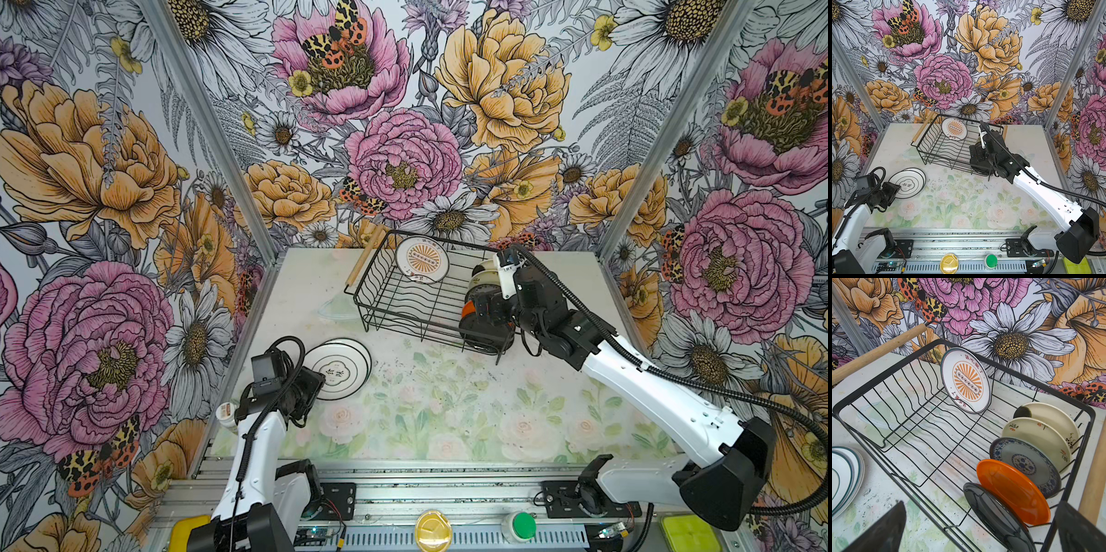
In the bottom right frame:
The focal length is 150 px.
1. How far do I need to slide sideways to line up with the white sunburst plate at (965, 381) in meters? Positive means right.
-0.039
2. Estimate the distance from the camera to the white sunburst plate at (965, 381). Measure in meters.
0.439
